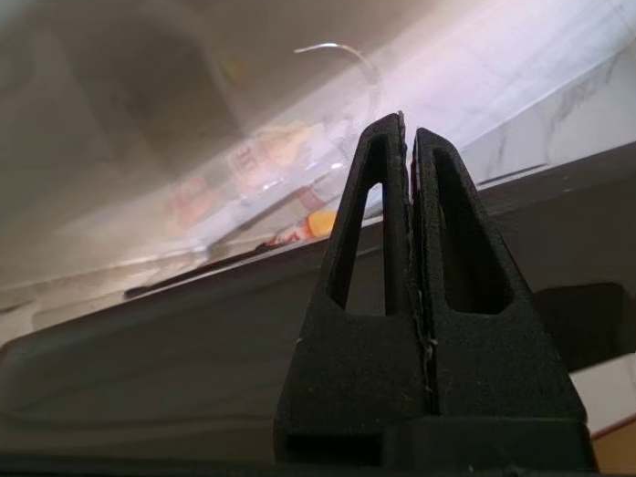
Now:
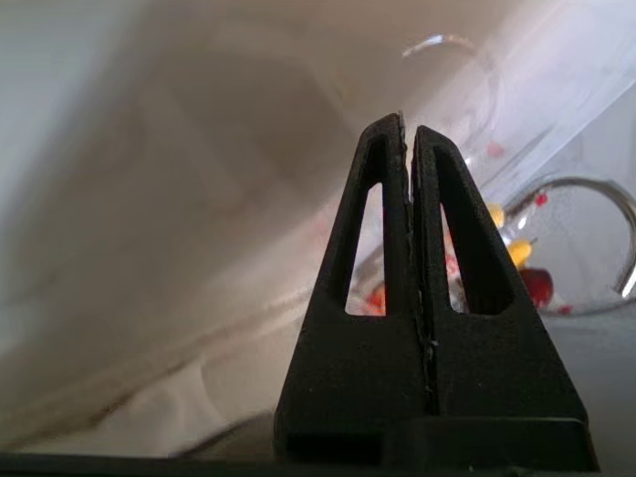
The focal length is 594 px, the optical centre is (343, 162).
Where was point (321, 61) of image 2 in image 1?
[225, 37]
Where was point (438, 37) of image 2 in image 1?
[333, 44]
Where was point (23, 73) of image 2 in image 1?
out of view
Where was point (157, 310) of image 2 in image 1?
[4, 244]
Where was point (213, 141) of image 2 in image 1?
[106, 88]
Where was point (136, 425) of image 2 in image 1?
out of view
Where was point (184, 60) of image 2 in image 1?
[99, 5]
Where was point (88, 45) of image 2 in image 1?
out of view
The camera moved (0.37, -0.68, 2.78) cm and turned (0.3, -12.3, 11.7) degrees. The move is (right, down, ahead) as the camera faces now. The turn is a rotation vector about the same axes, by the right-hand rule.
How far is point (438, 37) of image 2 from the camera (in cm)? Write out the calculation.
In image 1: (333, 44)
Lens distortion: small
Corrected for the turn = (333, 44) rotated by (-0.3, 12.3, -11.7) degrees = (437, 37)
Parallax in x = 437 - 438 = -1 px, too small to triangulate
Depth: about 33.1 cm
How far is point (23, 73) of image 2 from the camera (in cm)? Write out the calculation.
In image 1: out of view, so can't triangulate
Depth: about 17.4 cm
